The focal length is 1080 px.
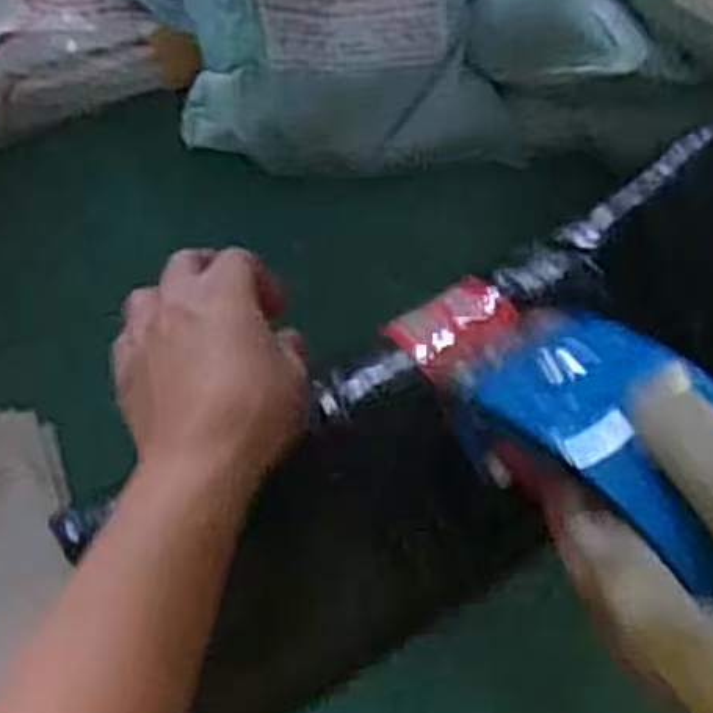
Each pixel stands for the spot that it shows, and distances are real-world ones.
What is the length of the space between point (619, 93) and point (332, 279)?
17.4cm

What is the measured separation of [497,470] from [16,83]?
0.299 meters

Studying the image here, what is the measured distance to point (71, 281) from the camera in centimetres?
55.7

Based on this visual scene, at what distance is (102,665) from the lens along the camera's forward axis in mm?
304

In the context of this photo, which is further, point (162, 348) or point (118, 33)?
point (118, 33)

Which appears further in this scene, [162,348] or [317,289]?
[317,289]

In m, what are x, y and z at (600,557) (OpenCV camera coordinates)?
(0.073, 0.060, 0.323)

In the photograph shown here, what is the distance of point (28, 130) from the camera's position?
541 millimetres

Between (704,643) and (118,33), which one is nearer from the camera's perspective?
(704,643)

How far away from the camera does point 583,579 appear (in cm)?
32.5

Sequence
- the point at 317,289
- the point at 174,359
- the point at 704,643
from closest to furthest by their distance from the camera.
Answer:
the point at 704,643 → the point at 174,359 → the point at 317,289

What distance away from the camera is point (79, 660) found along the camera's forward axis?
0.303 m

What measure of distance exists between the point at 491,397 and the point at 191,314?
0.368 feet

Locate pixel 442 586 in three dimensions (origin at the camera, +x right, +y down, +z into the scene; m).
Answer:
(0.037, 0.098, 0.455)

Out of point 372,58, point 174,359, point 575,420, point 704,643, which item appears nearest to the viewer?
point 704,643

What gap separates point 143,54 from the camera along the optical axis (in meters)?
0.546

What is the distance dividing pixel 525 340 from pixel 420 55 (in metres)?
0.176

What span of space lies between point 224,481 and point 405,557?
4.90 inches

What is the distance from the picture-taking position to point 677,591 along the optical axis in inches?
12.37

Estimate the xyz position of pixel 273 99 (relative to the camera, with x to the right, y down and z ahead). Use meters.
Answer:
(-0.038, -0.117, 0.510)

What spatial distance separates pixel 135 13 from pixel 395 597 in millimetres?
304

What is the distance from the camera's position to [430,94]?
0.541 metres

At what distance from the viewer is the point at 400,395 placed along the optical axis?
1.468 feet
